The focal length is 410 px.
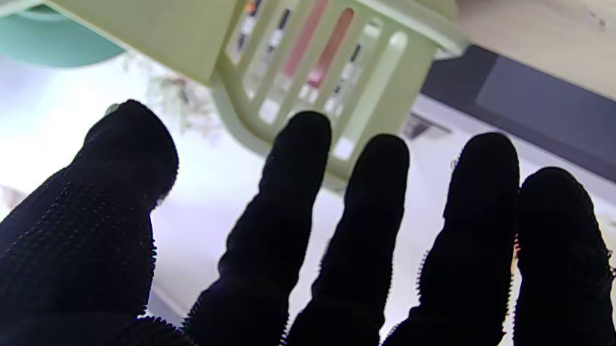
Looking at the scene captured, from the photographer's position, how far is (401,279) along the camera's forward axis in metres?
0.71

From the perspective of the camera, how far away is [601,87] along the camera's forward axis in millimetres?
435

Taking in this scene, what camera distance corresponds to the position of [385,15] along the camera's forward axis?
0.28 m

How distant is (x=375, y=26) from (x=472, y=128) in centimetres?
42.4

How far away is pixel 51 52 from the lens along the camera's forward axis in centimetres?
30.9

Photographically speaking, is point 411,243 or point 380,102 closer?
point 380,102

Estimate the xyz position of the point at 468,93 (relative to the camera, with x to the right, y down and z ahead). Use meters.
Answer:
(0.257, -0.127, 0.645)

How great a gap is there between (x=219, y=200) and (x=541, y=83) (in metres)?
0.62

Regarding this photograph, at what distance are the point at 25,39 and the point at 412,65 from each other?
0.949 ft

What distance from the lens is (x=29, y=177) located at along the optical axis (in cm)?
103.3

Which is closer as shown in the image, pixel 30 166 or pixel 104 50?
pixel 104 50

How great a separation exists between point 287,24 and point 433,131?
0.46m

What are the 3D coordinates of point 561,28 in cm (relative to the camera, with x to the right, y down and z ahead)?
(21.1, -12.0, 33.0)

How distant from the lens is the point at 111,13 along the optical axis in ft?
0.72

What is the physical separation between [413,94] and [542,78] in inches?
15.29

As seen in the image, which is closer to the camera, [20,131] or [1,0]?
[1,0]

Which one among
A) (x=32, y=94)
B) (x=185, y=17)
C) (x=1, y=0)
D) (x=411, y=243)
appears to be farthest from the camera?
(x=32, y=94)

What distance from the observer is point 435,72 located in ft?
2.20

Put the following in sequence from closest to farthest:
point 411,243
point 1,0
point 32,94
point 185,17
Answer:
point 185,17 < point 1,0 < point 411,243 < point 32,94

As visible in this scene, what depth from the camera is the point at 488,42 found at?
0.49m

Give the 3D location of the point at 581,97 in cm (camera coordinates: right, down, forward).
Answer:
(37.6, -10.4, 54.8)

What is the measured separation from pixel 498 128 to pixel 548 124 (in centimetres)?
6.9

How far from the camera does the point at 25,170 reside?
103.4cm
